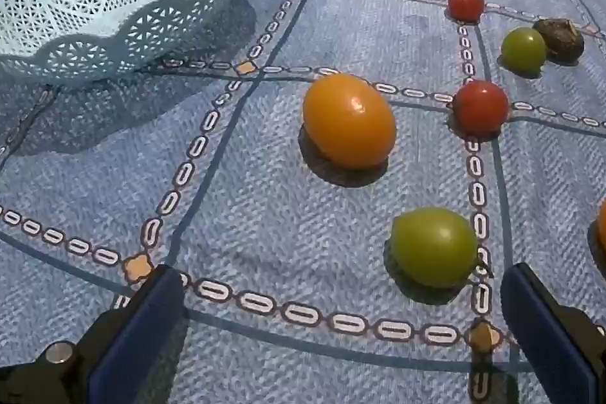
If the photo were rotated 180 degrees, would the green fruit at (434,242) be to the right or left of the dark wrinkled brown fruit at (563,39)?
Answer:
right
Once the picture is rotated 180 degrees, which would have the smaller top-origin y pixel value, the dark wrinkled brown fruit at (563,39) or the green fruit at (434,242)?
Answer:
the green fruit
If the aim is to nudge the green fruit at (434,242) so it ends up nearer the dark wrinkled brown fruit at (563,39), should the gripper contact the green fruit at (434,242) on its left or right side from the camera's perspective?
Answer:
left
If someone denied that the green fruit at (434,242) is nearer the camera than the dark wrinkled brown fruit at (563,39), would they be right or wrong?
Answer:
wrong
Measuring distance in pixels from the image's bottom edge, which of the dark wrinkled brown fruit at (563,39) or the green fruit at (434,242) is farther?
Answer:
the dark wrinkled brown fruit
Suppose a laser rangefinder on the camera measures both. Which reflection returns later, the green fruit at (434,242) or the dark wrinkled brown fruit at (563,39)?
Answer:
the dark wrinkled brown fruit
